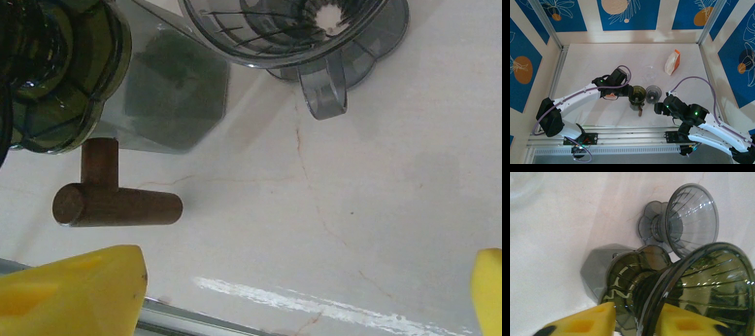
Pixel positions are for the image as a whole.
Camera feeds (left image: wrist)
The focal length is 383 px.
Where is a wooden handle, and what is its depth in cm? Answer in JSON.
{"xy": [116, 202], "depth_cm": 18.4}
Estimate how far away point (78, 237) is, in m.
0.28
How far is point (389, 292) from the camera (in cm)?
20.9
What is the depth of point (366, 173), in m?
0.22
